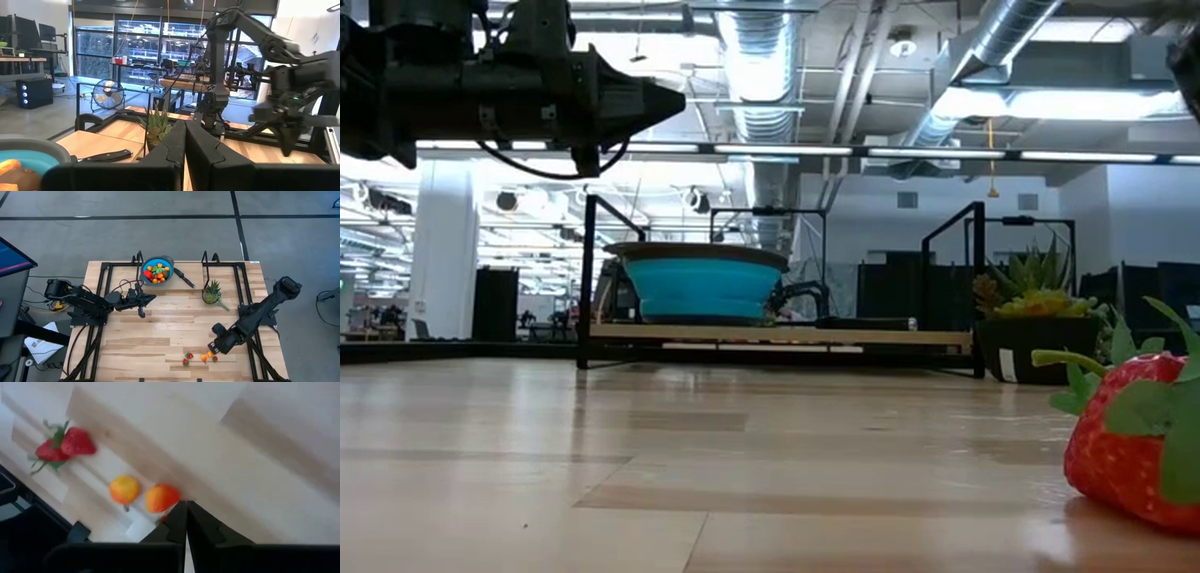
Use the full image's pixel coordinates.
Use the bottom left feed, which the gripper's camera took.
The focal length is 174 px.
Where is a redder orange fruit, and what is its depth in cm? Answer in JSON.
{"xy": [161, 497], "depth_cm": 16.8}
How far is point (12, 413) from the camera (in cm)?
23.1
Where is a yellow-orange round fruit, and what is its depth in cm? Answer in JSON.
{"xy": [124, 490], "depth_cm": 18.1}
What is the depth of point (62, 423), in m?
0.21
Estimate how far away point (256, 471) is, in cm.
15.3
